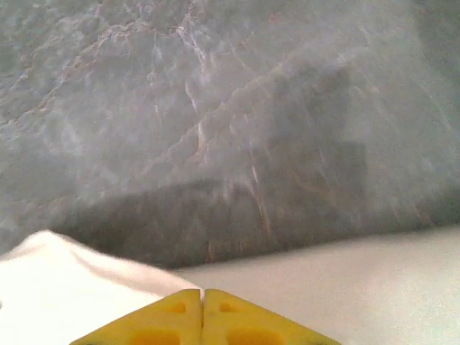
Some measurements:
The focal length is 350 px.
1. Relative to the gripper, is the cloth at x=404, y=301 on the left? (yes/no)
no
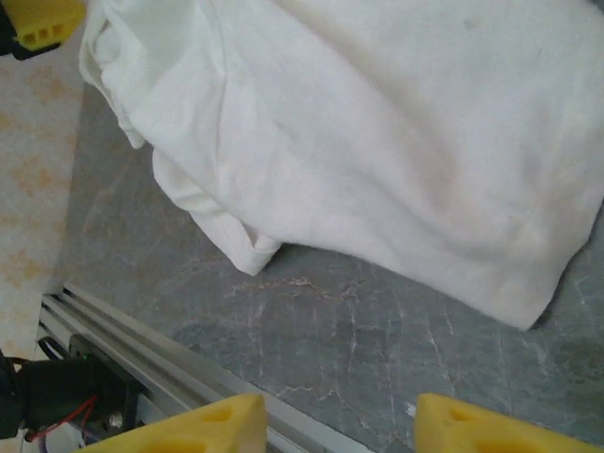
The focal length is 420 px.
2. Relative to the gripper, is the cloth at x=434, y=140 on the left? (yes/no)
no
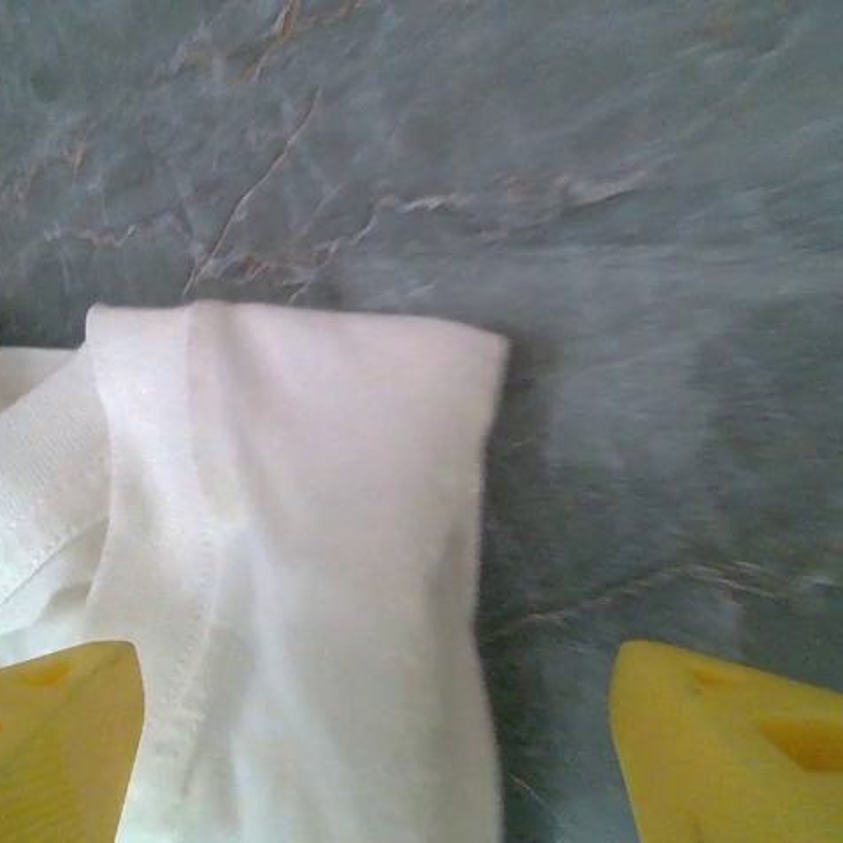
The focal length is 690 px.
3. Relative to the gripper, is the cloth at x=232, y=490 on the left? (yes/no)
yes
